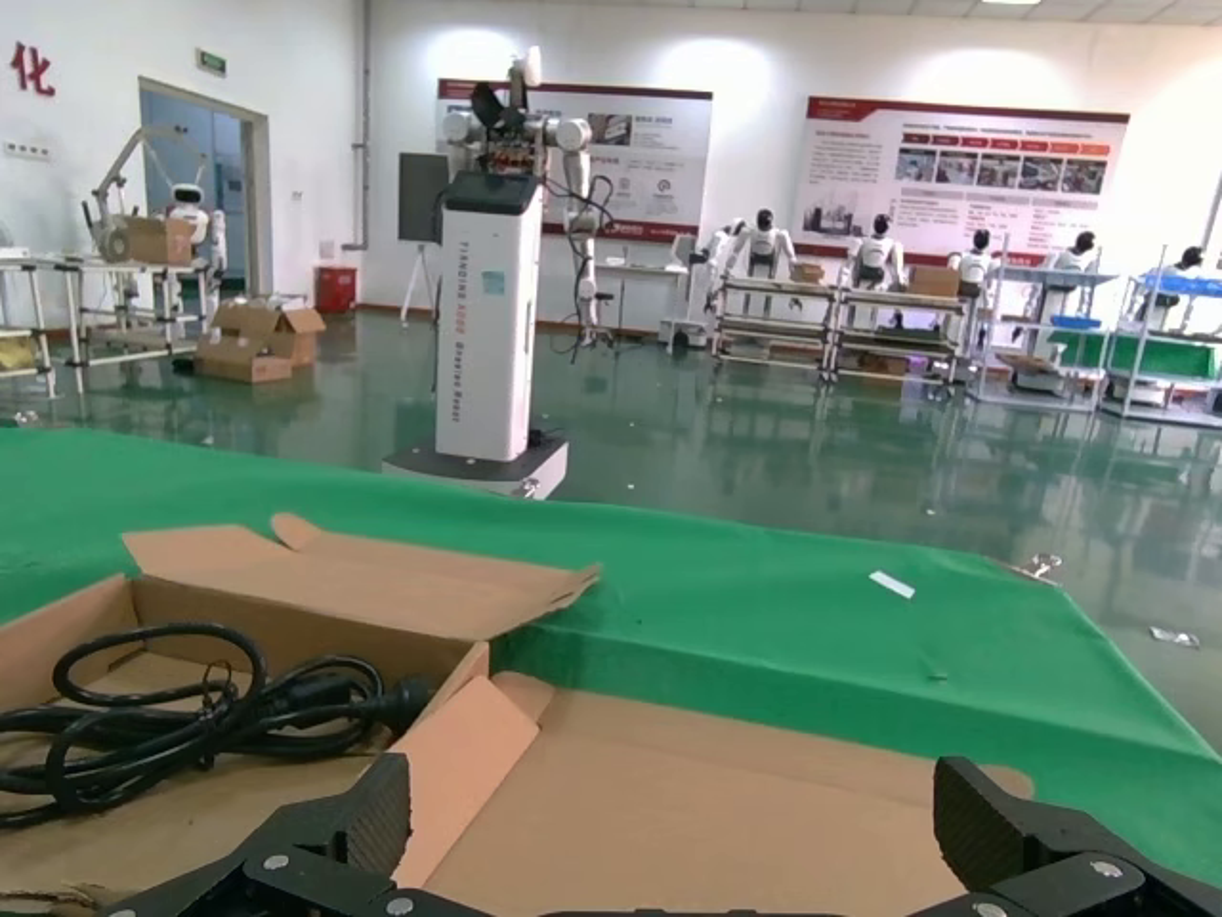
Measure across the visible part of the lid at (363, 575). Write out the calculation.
Actual size ≈ 32.2 cm
Opposite edges: (125, 535), (556, 609)
Size in the image = √((556 - 125)² + (609 - 535)²) = 437 px
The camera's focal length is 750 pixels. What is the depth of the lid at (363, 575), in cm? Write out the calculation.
Depth = focal length · actual size / size in the image = 750 · 32.2 / 437 = 55.3 cm
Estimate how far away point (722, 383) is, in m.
5.512
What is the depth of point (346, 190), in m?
6.886
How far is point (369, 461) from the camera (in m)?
3.442
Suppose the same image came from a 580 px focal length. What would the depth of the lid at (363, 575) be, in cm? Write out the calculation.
Depth = focal length · actual size / size in the image = 580 · 32.2 / 437 = 42.7 cm
